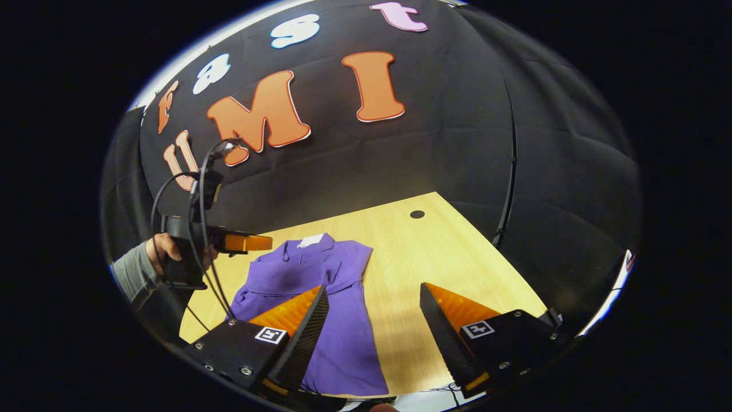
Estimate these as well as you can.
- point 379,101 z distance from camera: 47cm.
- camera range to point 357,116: 50cm.
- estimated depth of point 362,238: 60cm.
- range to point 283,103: 43cm.
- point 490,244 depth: 41cm.
